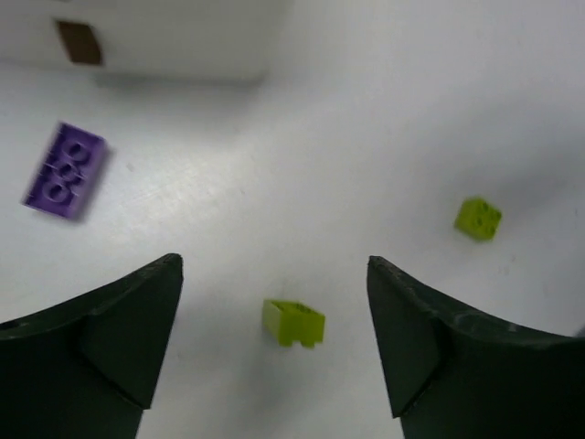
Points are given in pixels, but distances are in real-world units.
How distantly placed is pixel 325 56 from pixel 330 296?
217 millimetres

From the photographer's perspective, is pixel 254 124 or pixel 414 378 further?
pixel 254 124

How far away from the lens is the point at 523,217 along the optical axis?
1.204 ft

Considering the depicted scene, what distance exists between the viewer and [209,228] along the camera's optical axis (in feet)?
0.955

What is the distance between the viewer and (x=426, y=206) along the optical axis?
1.117ft

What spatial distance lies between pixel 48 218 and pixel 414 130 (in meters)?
0.322

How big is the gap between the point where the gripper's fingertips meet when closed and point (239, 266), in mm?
150

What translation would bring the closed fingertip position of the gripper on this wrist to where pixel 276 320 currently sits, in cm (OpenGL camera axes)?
(-0.1, -5.1, -9.8)

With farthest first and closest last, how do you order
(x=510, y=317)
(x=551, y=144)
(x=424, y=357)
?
(x=551, y=144) > (x=510, y=317) > (x=424, y=357)

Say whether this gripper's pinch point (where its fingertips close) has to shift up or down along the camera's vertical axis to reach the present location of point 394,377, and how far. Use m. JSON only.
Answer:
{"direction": "down", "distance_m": 0.032}

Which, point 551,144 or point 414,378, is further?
point 551,144

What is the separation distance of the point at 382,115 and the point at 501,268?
0.193 metres

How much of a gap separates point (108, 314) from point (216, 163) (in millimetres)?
218

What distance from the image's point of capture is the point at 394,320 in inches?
4.37

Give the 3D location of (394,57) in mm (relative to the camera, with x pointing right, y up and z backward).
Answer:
(105, 161, -345)

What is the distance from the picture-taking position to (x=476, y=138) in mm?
361

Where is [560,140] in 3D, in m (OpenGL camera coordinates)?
(0.301, 0.090, -0.387)

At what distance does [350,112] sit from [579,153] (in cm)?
27.4

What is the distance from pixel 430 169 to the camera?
34.5 centimetres

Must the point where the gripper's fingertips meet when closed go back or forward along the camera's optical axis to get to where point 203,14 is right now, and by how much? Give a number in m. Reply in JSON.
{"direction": "forward", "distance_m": 0.064}

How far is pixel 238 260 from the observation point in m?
0.295

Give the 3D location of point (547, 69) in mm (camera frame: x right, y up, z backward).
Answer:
(289, 170, -391)

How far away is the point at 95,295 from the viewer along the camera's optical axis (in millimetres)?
99

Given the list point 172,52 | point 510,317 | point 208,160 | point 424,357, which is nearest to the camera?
point 424,357

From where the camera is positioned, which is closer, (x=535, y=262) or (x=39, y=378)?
(x=39, y=378)

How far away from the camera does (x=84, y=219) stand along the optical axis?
26.9 cm

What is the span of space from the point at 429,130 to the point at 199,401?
0.317 meters
